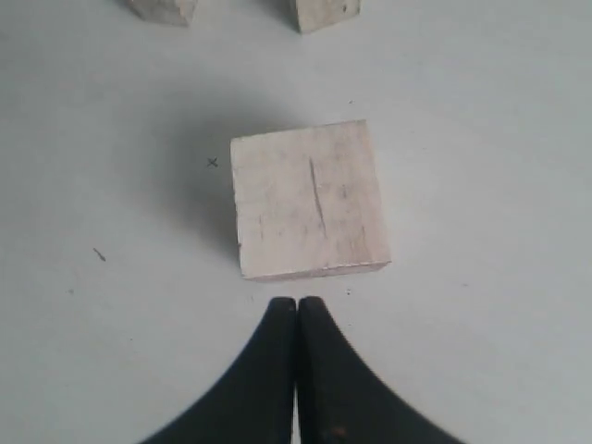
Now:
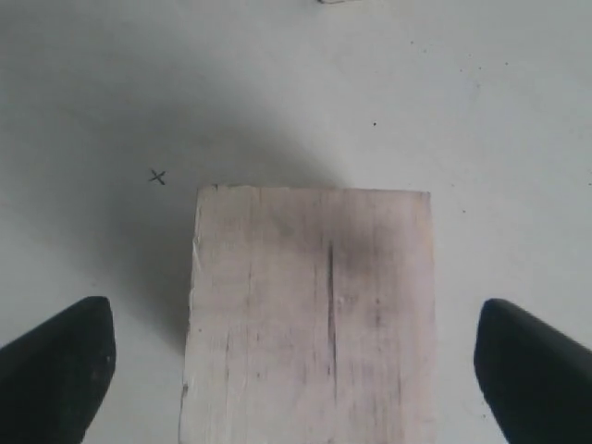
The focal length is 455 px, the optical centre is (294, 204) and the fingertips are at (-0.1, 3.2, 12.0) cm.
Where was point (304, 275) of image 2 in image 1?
[297, 176]
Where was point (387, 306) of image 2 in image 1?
[348, 186]
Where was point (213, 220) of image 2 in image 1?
[241, 156]
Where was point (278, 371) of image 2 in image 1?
[290, 230]
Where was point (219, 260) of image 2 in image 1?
[248, 176]
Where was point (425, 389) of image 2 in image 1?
[379, 229]
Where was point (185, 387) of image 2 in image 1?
[240, 244]
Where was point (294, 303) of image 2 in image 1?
[294, 192]
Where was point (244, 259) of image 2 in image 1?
[262, 173]
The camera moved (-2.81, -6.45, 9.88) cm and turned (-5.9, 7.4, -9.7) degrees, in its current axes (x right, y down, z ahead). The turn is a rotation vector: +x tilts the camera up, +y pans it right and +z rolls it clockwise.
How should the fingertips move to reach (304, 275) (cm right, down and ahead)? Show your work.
In image 1: (297, 176)
Lens distortion: small
Corrected for the turn = (297, 176) rotated by (5.9, -7.4, 9.7) degrees = (247, 124)
Disparity in y = 124 - 275 = -151 px
Pixels from centre = 124 - 204 = -80 px
Depth = (focal length * move down - pixels from centre * move ahead) / disparity = (455 * (-6.45) - (-80) * 9.88) / (-151) = (-2934.75 - (-790.4)) / (-151) = -2144.35 / (-151) = 14.2 cm
Right of the camera = (x - centre x) * depth / focal length = (304 - 294) * 14.2 / 455 = 0.3 cm
Down from the camera = (y - centre y) * depth / focal length = (275 - 204) * 14.2 / 455 = 2.2 cm
From the fingertips = (right, down, depth) - fingertips = (0.3, 2.2, 14.2) - (-0.1, 3.2, 12.0) = (0.4, -1.0, 2.2) cm
Would closing now pinch that exact spot? no
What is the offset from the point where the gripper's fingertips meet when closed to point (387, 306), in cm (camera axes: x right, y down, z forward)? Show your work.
In image 1: (348, 186)
Lens distortion: small
Corrected for the turn = (348, 186) rotated by (5.9, -7.4, 9.7) degrees = (296, 144)
Disparity in y = 144 - 306 = -162 px
Pixels from centre = 144 - 204 = -60 px
Depth = (focal length * move down - pixels from centre * move ahead) / disparity = (455 * (-6.45) - (-60) * 9.88) / (-162) = (-2934.75 - (-592.8)) / (-162) = -2341.95 / (-162) = 14.5 cm
Right of the camera = (x - centre x) * depth / focal length = (387 - 294) * 14.5 / 455 = 3.0 cm
Down from the camera = (y - centre y) * depth / focal length = (306 - 204) * 14.5 / 455 = 3.3 cm
From the fingertips = (right, down, depth) - fingertips = (3.0, 3.3, 14.5) - (-0.1, 3.2, 12.0) = (3.1, 0.1, 2.5) cm
Would closing now pinch that exact spot? no
